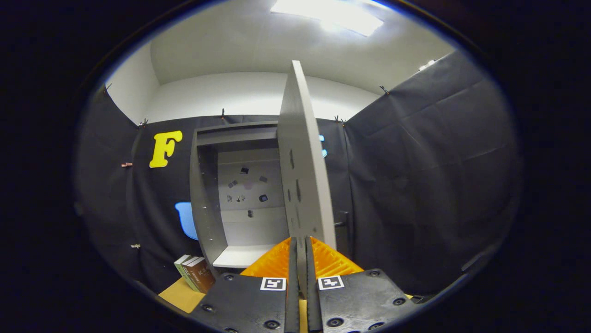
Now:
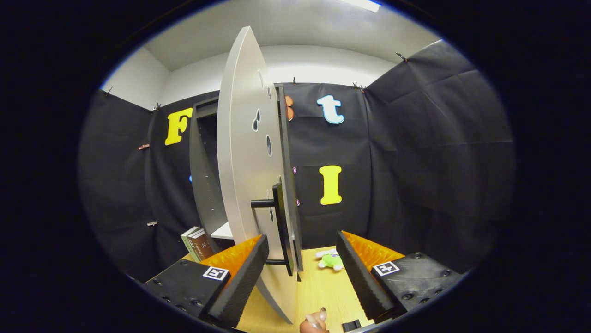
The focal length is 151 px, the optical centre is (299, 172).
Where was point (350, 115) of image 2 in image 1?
[332, 149]
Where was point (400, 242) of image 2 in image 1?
[388, 258]
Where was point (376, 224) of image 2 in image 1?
[361, 243]
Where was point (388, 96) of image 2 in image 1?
[367, 130]
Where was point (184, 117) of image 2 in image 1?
[172, 140]
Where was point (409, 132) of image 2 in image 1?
[387, 162]
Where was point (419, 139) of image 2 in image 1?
[396, 167]
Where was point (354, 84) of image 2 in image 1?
[336, 118]
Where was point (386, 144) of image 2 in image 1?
[365, 174]
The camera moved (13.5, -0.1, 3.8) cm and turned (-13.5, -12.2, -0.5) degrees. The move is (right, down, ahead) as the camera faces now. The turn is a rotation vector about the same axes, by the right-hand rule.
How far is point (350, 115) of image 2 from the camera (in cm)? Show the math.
In image 1: (332, 149)
Lens distortion: too large to triangulate
Estimated depth ≈ 102.0 cm
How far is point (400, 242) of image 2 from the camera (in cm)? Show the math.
In image 1: (388, 258)
Lens distortion: too large to triangulate
Estimated depth ≈ 75.4 cm
